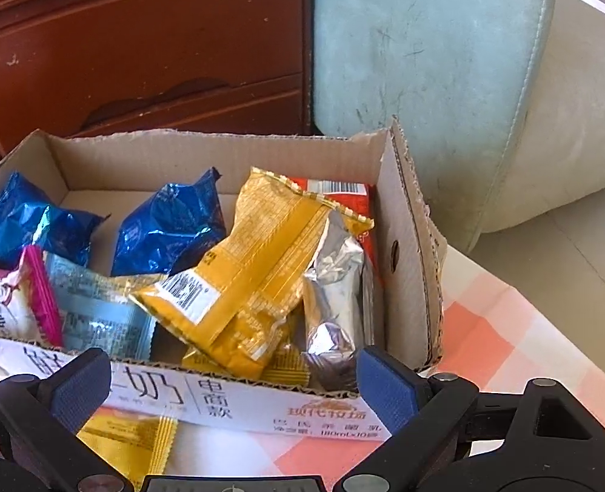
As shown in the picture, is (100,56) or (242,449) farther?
(100,56)

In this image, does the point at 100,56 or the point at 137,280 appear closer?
the point at 137,280

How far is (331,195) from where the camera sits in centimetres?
30.1

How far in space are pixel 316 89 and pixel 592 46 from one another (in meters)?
0.45

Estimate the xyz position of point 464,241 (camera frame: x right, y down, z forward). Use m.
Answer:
(0.186, -0.005, 0.496)

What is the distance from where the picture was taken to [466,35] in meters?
0.35

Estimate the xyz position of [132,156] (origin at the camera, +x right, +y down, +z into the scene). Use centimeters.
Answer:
(-13.3, -7.2, 33.6)

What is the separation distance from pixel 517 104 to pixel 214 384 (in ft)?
1.11

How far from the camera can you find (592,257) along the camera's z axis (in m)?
0.75

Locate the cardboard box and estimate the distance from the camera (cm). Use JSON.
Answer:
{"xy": [407, 250], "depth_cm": 23.8}

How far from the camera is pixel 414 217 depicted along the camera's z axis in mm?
235

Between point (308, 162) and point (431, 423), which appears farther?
point (308, 162)

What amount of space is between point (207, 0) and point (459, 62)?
29.2cm

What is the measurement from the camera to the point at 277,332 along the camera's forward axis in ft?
0.73

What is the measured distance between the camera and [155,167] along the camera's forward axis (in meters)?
0.34

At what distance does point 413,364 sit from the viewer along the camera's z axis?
19.0 centimetres

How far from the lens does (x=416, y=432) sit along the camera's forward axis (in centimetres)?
7.3

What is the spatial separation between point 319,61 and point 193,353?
0.49m
